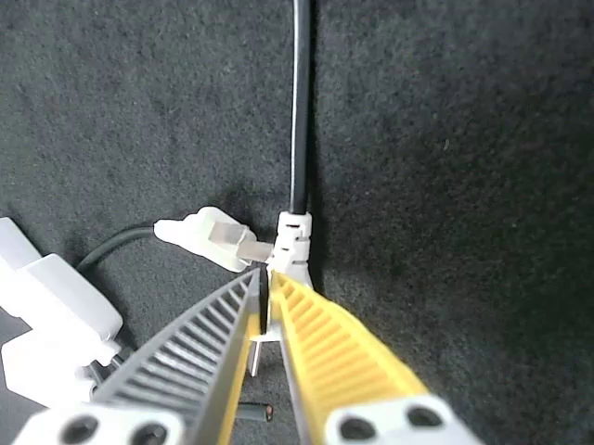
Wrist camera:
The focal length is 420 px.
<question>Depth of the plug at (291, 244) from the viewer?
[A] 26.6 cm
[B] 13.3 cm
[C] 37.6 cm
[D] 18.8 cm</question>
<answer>B</answer>
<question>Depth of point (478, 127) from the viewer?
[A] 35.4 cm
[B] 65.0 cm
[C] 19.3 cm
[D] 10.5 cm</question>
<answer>D</answer>
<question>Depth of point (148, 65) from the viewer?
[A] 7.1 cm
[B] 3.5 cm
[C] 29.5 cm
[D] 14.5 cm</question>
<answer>D</answer>
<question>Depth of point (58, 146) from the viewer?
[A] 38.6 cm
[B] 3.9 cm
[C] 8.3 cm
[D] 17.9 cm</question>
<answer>D</answer>
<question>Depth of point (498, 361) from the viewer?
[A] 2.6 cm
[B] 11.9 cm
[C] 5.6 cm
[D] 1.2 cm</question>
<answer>B</answer>
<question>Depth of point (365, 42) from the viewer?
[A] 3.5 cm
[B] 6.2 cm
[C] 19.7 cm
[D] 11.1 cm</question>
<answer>D</answer>
